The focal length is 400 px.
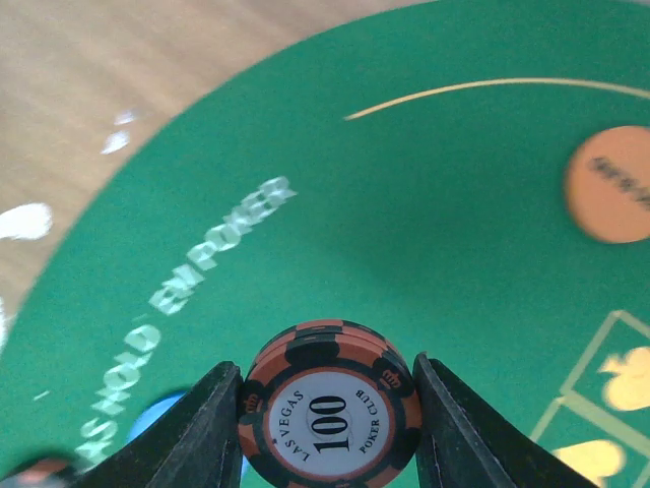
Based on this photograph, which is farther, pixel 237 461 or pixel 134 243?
pixel 134 243

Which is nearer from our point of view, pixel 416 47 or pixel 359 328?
pixel 359 328

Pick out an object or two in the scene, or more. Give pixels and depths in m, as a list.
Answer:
- mat (427,225): 0.165 m
- chip (330,412): 0.083 m

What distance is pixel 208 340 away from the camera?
16.3 cm

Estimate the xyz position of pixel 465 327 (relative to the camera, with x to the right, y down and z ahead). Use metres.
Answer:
(0.059, 0.035, 0.169)

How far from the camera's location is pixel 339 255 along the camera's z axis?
0.164 m

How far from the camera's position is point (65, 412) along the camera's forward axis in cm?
16.1

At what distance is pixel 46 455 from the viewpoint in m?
0.162

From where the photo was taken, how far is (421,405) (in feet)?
0.287

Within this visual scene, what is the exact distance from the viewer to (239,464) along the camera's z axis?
9.2 centimetres

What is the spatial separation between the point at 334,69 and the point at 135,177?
9.1 cm

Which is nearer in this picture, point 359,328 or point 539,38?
point 359,328

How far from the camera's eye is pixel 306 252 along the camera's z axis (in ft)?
0.536

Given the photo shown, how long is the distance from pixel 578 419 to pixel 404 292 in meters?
0.098

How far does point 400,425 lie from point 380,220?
9.4 centimetres

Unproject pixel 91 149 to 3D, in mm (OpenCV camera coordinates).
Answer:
(-94, -38, 158)

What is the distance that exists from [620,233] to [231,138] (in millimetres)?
170

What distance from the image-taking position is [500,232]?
0.548 feet
